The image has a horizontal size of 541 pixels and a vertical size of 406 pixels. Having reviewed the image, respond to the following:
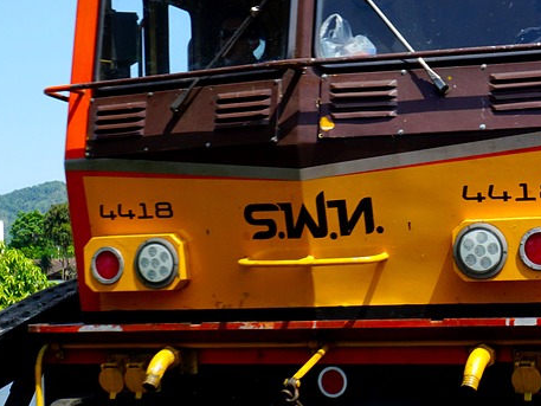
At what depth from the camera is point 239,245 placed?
598 cm

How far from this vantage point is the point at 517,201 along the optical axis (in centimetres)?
541

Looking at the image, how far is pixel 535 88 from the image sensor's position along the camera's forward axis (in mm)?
5346

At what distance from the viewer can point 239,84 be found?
5861 mm

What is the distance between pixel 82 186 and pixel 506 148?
2212mm

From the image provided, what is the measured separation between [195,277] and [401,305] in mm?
1077

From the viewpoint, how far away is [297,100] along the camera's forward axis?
567cm

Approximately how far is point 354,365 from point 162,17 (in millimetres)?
2109

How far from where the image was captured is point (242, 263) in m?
5.96

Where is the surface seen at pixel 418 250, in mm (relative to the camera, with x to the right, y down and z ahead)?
(674, 215, 5600)

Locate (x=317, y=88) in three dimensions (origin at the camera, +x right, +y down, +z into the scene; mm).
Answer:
(218, -525, 5667)

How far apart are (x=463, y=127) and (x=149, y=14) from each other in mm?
1985

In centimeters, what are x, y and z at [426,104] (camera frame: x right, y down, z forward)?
(70, -44, 549)

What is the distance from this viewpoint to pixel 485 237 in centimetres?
538

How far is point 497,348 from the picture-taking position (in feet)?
17.9

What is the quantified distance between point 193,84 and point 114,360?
144cm

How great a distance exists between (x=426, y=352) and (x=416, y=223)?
1.93ft

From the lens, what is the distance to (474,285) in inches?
216
